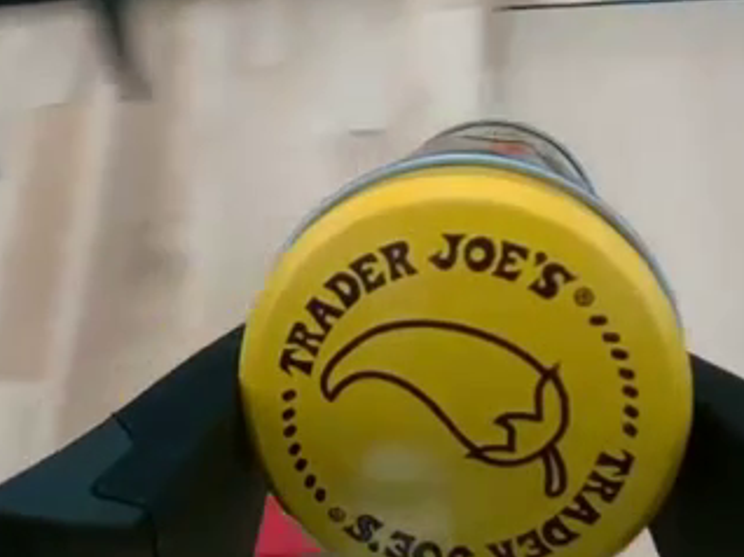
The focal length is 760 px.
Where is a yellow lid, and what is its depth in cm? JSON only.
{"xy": [466, 361], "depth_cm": 8.0}
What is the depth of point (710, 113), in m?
0.556
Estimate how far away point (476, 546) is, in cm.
8.3
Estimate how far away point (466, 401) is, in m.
0.080
